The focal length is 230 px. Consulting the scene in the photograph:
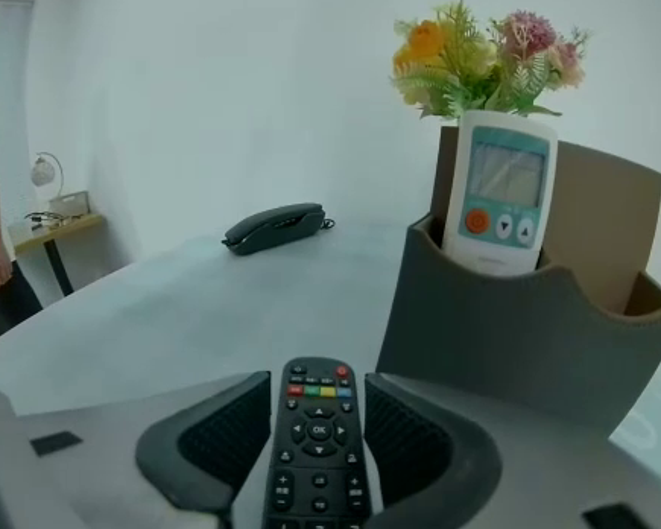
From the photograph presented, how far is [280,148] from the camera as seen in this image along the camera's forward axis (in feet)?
1.70

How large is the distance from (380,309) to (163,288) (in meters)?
0.26

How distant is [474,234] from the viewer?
11.8cm

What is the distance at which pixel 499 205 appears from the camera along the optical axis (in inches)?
4.28

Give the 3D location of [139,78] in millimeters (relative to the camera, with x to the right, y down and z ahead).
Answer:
(-693, -675, 531)

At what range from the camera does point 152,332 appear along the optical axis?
0.18 m

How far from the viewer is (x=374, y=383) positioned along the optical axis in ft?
0.29

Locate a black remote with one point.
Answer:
[309, 514]

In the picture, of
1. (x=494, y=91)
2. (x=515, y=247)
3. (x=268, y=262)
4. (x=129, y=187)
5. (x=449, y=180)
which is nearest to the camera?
(x=515, y=247)

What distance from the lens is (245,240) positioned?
1.074ft

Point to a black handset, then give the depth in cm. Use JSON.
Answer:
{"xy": [277, 227], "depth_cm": 36.2}

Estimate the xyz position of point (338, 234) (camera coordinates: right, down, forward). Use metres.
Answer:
(0.015, -0.057, 0.439)

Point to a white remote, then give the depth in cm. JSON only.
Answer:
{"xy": [503, 204], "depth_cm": 10.7}

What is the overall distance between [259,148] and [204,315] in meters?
0.48

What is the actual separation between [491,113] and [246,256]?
33.3 centimetres

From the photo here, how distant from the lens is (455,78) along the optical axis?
0.18 metres

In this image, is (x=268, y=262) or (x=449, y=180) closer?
(x=449, y=180)

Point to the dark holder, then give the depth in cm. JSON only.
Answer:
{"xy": [503, 333], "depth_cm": 9.7}

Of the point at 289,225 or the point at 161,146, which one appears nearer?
the point at 289,225

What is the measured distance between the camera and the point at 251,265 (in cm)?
30.9

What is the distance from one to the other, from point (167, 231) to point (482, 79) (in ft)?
3.27
